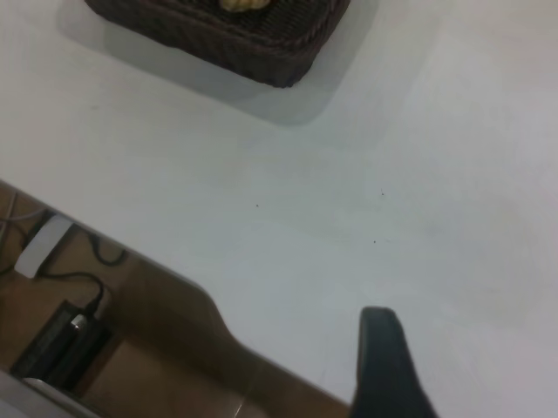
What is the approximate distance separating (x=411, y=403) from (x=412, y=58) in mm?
481

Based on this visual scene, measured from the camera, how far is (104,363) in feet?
4.097

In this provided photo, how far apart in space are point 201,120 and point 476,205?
25.6cm

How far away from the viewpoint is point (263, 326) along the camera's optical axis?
418 millimetres

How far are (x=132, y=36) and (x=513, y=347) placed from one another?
448 millimetres

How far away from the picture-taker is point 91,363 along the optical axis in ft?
4.099

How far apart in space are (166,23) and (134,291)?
0.973 meters

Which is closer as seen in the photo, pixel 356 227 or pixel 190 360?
pixel 356 227

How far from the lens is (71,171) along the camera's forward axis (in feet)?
1.574

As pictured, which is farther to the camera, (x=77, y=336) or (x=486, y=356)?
(x=77, y=336)

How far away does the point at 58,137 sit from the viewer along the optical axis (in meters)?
0.494

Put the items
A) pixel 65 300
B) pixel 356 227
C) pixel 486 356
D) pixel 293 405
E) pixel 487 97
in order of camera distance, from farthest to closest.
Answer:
pixel 65 300, pixel 293 405, pixel 487 97, pixel 356 227, pixel 486 356

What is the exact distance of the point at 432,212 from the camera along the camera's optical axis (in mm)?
453

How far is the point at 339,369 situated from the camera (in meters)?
0.404

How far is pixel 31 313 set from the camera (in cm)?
131.1

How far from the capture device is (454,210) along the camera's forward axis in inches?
17.85

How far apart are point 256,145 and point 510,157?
0.738ft

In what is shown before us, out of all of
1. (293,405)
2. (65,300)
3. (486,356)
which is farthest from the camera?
(65,300)

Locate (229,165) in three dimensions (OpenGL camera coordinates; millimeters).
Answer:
(-40, 43, -476)

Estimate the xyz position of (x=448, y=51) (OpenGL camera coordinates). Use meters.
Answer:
(0.170, 0.158, -0.521)

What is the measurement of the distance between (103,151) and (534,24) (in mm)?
438

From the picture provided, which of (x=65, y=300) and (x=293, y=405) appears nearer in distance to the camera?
(x=293, y=405)

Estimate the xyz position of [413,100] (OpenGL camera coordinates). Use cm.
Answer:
(13.0, 10.6, -49.9)
